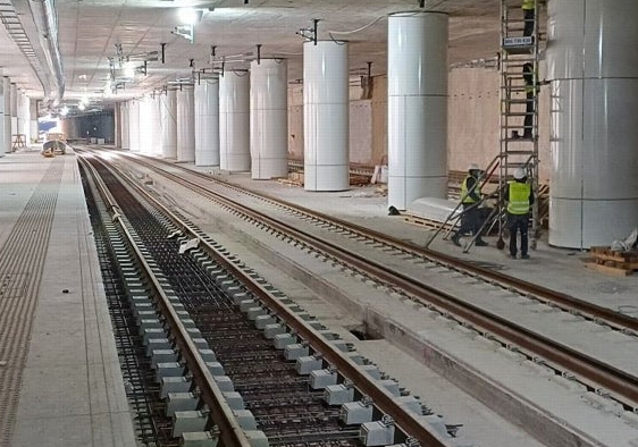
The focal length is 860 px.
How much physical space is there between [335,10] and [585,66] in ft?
31.9

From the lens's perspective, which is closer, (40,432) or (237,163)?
(40,432)

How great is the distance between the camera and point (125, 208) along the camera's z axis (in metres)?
23.9

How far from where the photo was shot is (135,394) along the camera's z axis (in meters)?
7.15

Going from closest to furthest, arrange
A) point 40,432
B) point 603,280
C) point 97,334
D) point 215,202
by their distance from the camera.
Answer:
point 40,432
point 97,334
point 603,280
point 215,202

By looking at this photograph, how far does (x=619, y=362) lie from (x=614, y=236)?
7128mm

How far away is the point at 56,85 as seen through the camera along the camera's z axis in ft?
140

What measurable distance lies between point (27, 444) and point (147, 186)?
27180 millimetres

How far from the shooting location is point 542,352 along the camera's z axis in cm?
795

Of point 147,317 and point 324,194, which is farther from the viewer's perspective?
point 324,194

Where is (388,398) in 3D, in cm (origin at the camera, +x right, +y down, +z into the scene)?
(53, 133, 665)

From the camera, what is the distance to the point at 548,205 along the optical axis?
16.1 meters

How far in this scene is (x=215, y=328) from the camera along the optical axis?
9.71 metres

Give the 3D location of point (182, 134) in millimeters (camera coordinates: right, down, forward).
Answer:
(-8515, -5563, 53146)

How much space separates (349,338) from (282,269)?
5.30 metres

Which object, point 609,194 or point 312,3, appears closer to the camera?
point 609,194

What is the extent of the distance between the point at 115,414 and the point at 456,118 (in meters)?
35.6

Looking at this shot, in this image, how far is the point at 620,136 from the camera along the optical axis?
14.0 m

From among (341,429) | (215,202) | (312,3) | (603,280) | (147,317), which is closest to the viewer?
(341,429)

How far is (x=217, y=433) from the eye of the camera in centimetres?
600

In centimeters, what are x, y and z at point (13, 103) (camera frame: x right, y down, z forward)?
(-2499, -980, 6940)

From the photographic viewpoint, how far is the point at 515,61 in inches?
622

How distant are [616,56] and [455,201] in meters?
6.68
